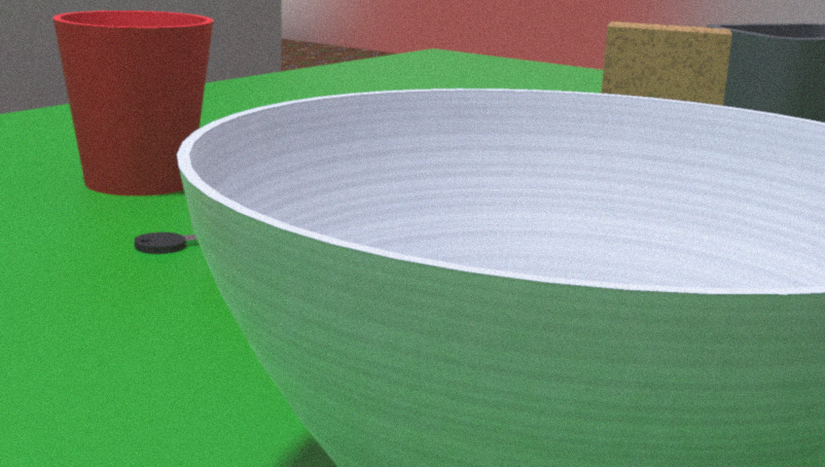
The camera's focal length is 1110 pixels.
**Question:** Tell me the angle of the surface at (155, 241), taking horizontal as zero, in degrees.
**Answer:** 1

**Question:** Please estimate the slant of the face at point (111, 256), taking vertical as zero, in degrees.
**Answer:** 90

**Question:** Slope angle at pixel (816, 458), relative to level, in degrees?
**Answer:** 63

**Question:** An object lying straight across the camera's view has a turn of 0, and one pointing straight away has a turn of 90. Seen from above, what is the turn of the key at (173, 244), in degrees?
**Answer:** 36

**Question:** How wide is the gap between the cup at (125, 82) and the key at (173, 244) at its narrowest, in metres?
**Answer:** 0.07

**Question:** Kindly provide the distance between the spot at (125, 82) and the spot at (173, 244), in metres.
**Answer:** 0.09

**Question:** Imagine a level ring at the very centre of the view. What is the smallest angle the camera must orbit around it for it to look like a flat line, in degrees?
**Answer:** 17

